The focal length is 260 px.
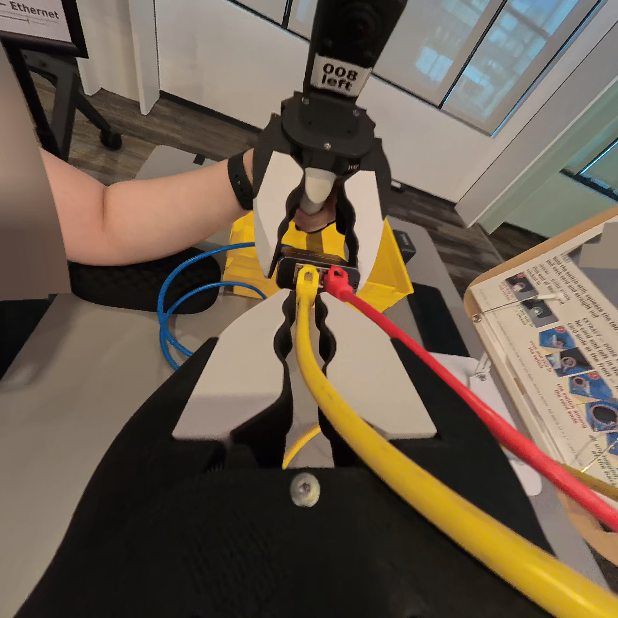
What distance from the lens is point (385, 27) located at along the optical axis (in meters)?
0.145

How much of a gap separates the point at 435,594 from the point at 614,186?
5.366m

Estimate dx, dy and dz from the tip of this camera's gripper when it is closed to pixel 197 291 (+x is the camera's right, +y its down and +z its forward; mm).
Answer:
(-157, -18, 223)

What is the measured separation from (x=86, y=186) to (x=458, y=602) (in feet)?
1.378

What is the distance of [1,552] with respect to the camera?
0.666 feet

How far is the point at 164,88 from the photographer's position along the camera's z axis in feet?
7.190

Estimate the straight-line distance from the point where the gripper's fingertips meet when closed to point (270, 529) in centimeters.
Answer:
11.0

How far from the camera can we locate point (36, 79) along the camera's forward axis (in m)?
1.758

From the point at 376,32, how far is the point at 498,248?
366.4 centimetres

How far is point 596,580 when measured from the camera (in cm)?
35.3

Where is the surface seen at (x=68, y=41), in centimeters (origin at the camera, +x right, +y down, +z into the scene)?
(-53.5, -59.7, 57.7)

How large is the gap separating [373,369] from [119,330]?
1.177 feet

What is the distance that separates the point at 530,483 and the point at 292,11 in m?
2.979

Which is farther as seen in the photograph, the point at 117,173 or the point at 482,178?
the point at 482,178

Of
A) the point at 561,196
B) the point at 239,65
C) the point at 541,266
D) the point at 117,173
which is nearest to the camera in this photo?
the point at 541,266

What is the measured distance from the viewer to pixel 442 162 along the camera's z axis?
284.5 cm

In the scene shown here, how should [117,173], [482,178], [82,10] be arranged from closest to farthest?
1. [117,173]
2. [82,10]
3. [482,178]

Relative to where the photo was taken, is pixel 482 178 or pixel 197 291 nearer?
pixel 197 291

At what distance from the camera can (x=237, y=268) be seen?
1.192 feet

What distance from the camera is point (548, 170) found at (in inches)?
104.30

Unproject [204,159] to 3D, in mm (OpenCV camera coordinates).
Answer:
(-247, -355, 616)

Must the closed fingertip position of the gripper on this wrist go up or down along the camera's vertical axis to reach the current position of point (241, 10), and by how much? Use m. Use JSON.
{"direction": "up", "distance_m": 2.165}

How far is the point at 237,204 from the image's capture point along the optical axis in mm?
306

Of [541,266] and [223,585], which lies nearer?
[223,585]

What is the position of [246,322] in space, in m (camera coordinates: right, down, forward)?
(-0.025, 0.005, 0.104)

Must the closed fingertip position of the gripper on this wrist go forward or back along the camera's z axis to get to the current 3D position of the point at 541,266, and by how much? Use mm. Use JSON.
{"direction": "forward", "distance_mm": 203}

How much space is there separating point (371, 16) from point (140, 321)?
373mm
